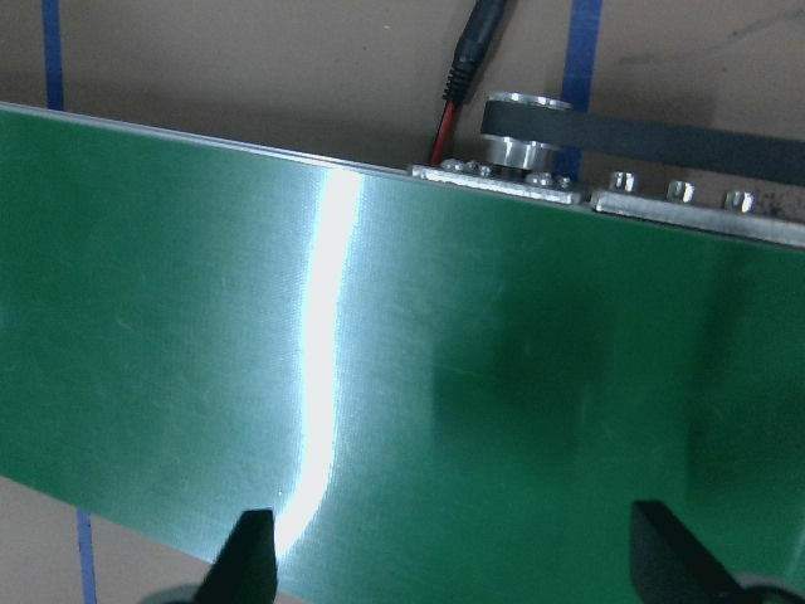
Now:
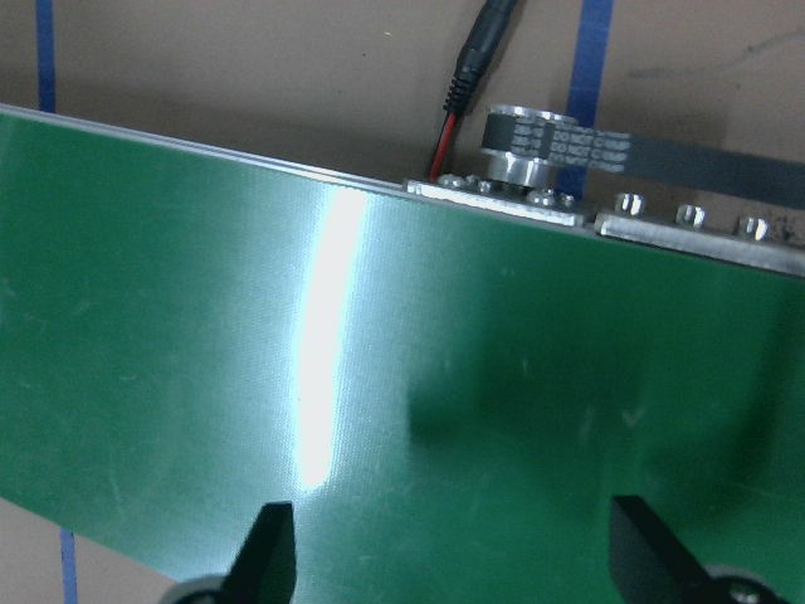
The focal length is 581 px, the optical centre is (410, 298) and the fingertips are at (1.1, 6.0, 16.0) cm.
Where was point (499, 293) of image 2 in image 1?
[500, 269]
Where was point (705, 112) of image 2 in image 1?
[693, 95]
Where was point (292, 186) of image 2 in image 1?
[291, 173]
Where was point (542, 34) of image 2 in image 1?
[537, 25]
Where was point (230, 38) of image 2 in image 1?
[234, 36]
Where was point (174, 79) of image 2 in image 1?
[178, 77]
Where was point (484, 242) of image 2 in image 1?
[486, 221]
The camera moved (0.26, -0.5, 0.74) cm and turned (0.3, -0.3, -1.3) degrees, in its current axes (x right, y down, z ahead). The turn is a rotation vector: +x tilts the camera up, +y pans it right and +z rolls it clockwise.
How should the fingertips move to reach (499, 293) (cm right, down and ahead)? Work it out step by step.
Match in image 1: (500, 269)
Lens distortion: small
With the camera's turn undone = (500, 269) rotated by (-0.3, 0.3, 1.3) degrees = (504, 274)
Disparity in y = 274 - 293 = -19 px
Pixels from centre = 274 - 298 = -24 px
Depth = (focal length * move down - pixels from centre * move ahead) / disparity = (581 * (-0.5) - (-24) * 0.74) / (-19) = (-290.5 - (-17.76)) / (-19) = -272.74 / (-19) = 14.4 cm
Right of the camera = (x - centre x) * depth / focal length = (499 - 410) * 14.4 / 581 = 2.2 cm
Down from the camera = (y - centre y) * depth / focal length = (293 - 298) * 14.4 / 581 = -0.1 cm
Offset = (right, down, depth) - fingertips = (2.2, -0.1, 14.4) - (1.1, 6.0, 16.0) = (1.1, -6.1, -1.6) cm
Between the fingers? no
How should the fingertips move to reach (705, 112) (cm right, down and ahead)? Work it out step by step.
Match in image 1: (693, 95)
Lens distortion: small
With the camera's turn undone = (693, 95) rotated by (-0.3, 0.3, 1.3) degrees = (701, 104)
Disparity in y = 104 - 112 = -8 px, too small to triangulate
Estimated depth: about 19.0 cm
Right of the camera = (x - centre x) * depth / focal length = (705 - 410) * 19.0 / 581 = 9.6 cm
Down from the camera = (y - centre y) * depth / focal length = (112 - 298) * 19.0 / 581 = -6.1 cm
Offset = (right, down, depth) - fingertips = (9.6, -6.1, 19.0) - (1.1, 6.0, 16.0) = (8.5, -12.1, 3.0) cm
Between the fingers? no
